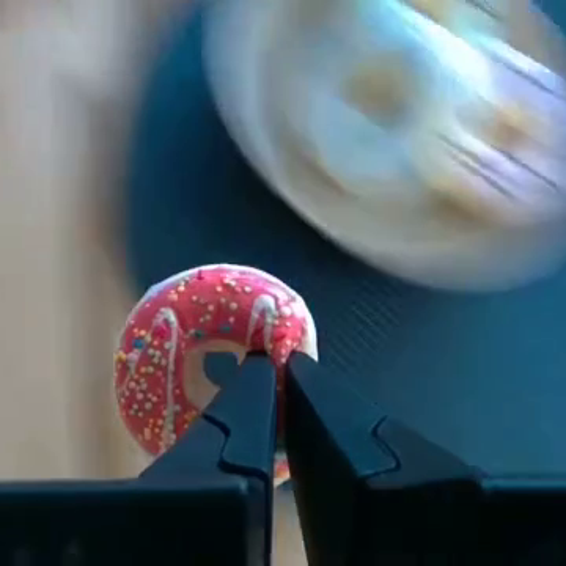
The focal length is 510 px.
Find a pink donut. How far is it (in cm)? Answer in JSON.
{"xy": [217, 305], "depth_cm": 11.1}
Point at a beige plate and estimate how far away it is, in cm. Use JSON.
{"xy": [469, 257], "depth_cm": 24.7}
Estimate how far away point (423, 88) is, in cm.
22.2
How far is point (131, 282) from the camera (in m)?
0.232
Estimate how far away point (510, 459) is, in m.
0.236
